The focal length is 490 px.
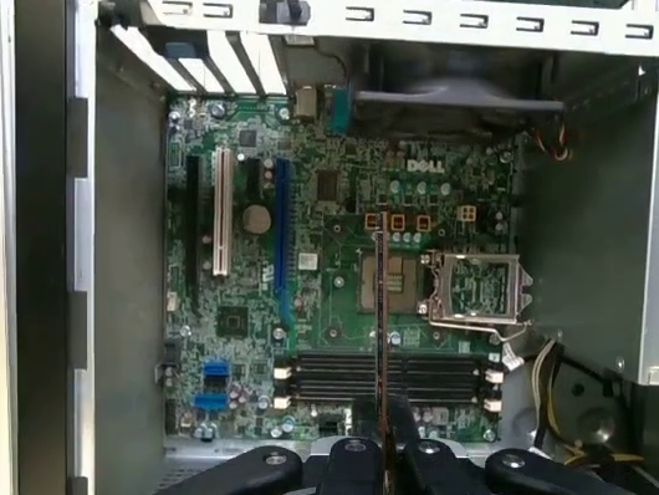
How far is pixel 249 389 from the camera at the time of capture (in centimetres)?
35.4

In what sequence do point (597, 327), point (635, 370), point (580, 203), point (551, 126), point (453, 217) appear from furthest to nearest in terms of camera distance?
point (453, 217), point (551, 126), point (580, 203), point (597, 327), point (635, 370)

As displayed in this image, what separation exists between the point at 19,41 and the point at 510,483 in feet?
0.72

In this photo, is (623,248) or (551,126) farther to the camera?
(551,126)

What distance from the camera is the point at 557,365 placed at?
13.91 inches

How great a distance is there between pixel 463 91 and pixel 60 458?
0.22 meters

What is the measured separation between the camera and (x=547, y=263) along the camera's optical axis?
30.5 cm

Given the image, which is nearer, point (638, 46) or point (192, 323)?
point (638, 46)

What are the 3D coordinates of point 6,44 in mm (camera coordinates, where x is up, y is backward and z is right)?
(144, -357, -229)

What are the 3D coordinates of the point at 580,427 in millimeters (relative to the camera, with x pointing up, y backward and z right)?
(-139, -367, 194)

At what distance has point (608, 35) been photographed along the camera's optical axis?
0.619 feet

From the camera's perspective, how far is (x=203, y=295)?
0.35 meters

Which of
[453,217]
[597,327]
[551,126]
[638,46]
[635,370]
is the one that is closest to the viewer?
[638,46]

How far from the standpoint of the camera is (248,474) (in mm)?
102

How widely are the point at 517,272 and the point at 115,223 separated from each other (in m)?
0.25

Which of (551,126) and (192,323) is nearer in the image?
(551,126)

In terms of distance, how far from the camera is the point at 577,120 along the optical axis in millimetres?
272

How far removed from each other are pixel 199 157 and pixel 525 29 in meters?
0.22

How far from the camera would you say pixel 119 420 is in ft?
0.93

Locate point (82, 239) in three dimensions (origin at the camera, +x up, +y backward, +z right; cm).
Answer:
(0.3, -19.9, -9.8)

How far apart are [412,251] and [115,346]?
0.657 feet

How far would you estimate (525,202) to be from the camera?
34.6 centimetres

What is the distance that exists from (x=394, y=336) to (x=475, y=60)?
0.21m
